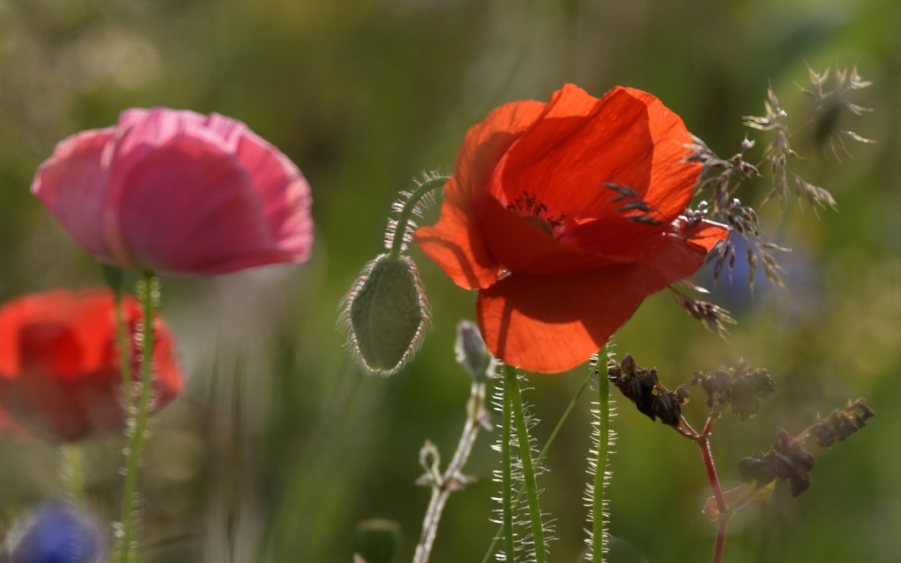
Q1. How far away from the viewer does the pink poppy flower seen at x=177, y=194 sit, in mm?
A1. 327 mm or so.

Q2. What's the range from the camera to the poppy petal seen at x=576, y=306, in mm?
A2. The camera is 278 mm from the poppy petal seen at x=576, y=306.

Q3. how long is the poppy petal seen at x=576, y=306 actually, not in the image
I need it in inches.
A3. I'd guess 1.8 in.

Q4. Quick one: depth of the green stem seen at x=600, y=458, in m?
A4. The green stem seen at x=600, y=458 sits about 0.276 m away.

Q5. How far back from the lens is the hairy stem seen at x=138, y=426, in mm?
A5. 302 mm, roughly.

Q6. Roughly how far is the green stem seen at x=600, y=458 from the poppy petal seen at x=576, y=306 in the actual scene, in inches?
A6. About 1.1 in, straight-line.

